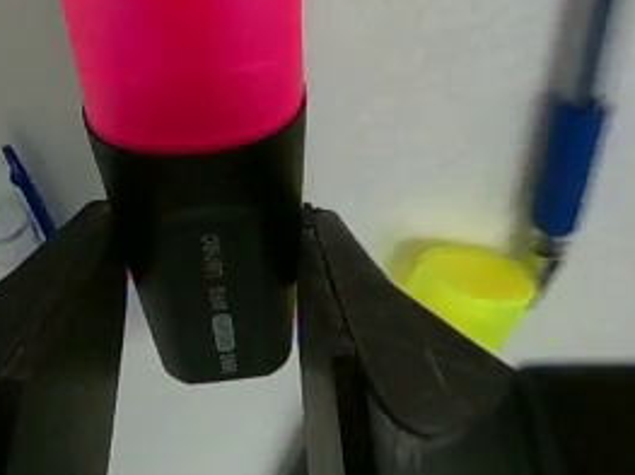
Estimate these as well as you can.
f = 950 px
(1) Hey, which is nearer the camera, pixel (551, 109) or pixel (196, 367)?
Solution: pixel (196, 367)
(2) I want to know how far pixel (245, 244) is from the camera. (Unit: metres) Number only.
Solution: 0.128
(3) Is it the case that pixel (1, 408) is closer to the camera than pixel (22, 51)? Write 1 for yes and 0 for no.
Solution: 1
